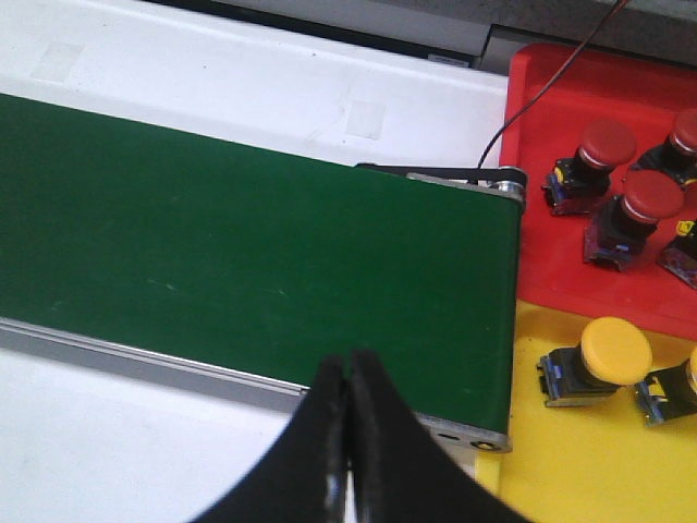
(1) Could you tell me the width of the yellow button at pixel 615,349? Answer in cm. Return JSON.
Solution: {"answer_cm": 3.7}
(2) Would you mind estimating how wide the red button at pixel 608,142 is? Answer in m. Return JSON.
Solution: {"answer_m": 0.035}
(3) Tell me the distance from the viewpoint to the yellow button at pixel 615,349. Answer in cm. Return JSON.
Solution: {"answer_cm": 29.4}
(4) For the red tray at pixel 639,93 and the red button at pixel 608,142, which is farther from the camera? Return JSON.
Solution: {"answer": "red tray"}
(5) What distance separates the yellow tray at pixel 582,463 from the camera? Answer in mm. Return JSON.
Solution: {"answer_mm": 338}
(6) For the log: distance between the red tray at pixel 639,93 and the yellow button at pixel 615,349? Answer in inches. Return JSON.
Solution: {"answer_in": 11.1}
